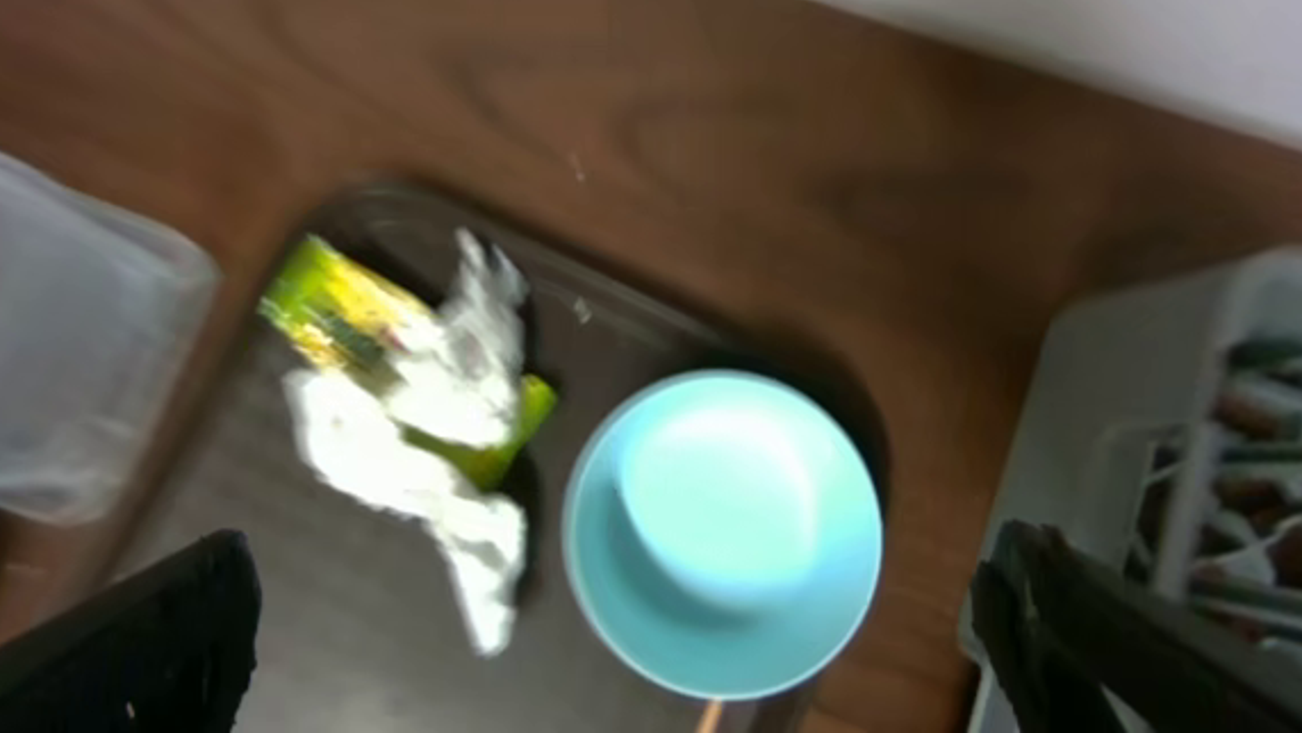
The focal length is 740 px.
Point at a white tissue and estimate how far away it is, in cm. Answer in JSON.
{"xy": [392, 474], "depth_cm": 30.6}
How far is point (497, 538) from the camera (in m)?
0.304
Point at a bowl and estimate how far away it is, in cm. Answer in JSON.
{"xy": [720, 515], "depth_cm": 32.2}
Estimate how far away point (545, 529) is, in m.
0.328
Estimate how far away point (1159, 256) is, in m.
0.349
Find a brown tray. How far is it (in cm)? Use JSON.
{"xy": [367, 663], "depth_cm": 31.6}
